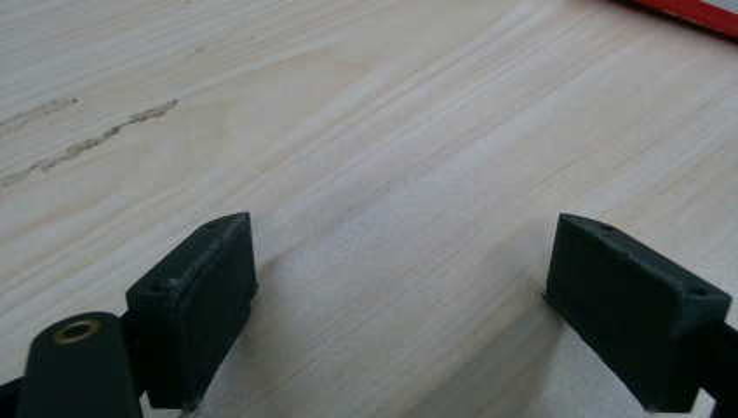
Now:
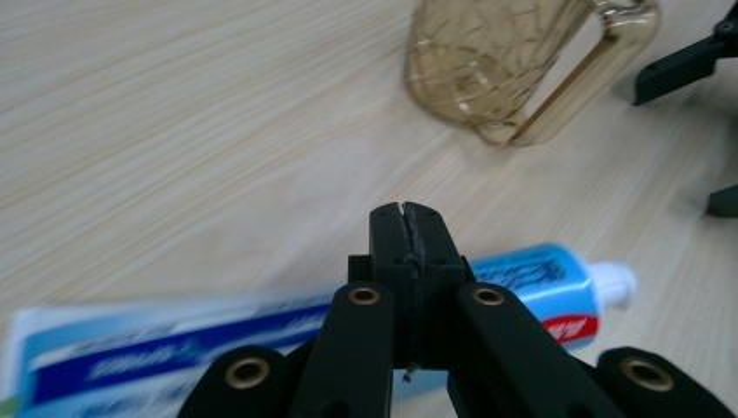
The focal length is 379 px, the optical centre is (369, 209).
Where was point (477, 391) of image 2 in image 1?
on the gripper
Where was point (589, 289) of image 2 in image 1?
out of view
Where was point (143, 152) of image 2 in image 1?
out of view
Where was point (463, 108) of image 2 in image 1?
out of view
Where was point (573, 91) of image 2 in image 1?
out of view
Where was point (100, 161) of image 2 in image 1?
out of view
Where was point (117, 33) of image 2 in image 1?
out of view
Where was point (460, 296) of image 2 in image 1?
on the gripper
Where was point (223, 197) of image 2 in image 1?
out of view
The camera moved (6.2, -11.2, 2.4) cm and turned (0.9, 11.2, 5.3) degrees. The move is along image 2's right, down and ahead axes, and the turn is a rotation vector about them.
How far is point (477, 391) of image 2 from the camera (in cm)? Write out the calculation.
Match in image 1: it moves with the camera, so can't triangulate
Depth by eye ≈ 6.5 cm
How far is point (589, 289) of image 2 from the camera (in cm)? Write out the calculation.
Match in image 1: out of view, so can't triangulate
Depth by eye ≈ 13.3 cm
